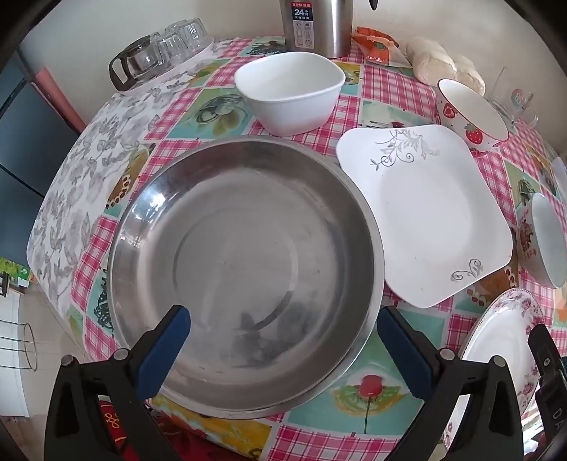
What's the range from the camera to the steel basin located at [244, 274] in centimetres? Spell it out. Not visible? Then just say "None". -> eighteen centimetres
